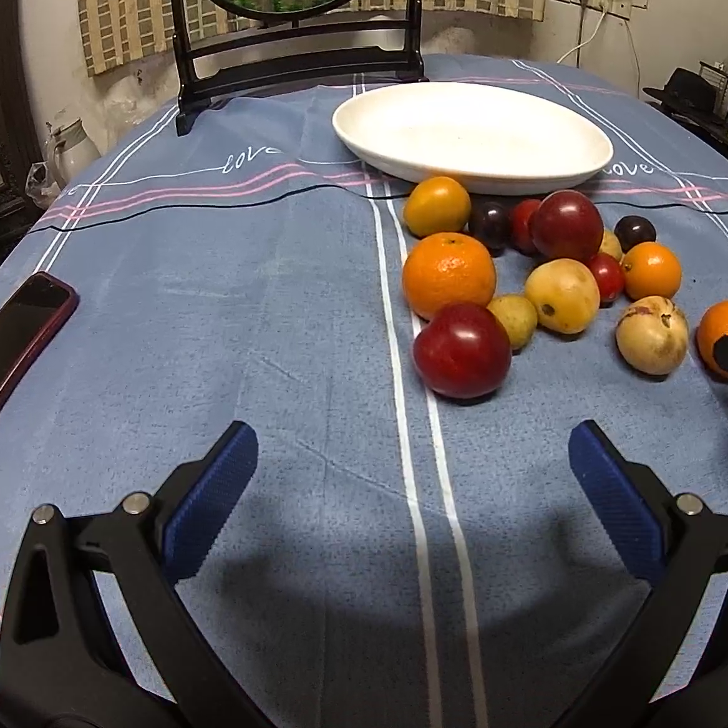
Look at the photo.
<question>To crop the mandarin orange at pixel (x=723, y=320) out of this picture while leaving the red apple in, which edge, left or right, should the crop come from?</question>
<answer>Right</answer>
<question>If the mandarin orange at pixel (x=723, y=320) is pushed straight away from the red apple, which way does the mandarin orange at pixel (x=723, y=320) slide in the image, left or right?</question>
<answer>Right</answer>
